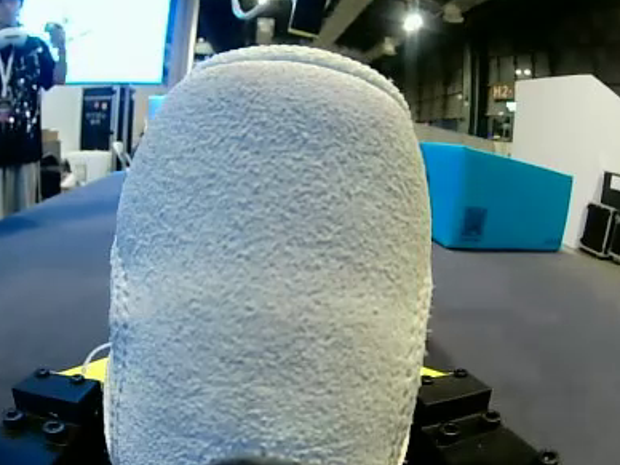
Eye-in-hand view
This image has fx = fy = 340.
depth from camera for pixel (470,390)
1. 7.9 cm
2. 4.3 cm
1. 7.9 cm

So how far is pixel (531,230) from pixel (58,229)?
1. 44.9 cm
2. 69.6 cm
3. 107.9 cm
2. 69.6 cm

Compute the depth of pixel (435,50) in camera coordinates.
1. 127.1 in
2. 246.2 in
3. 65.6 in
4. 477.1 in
2. 246.2 in

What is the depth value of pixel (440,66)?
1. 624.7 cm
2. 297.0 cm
1. 624.7 cm

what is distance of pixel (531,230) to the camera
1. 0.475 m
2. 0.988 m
1. 0.475 m

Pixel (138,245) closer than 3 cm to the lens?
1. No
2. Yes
1. No

